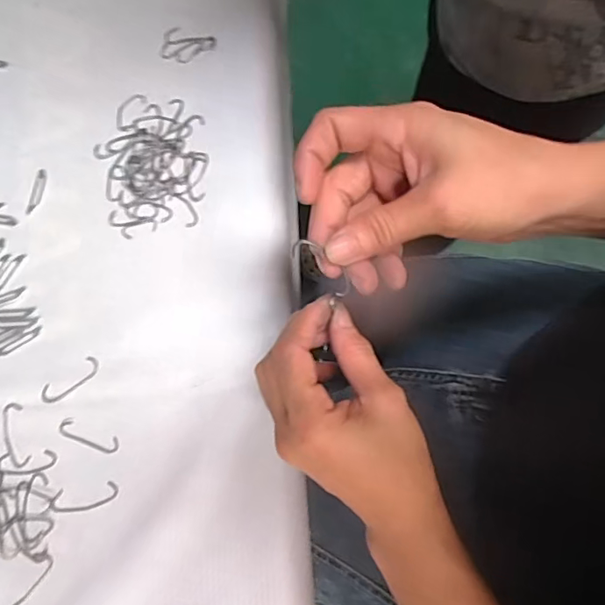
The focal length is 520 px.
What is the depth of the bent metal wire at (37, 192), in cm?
36.7
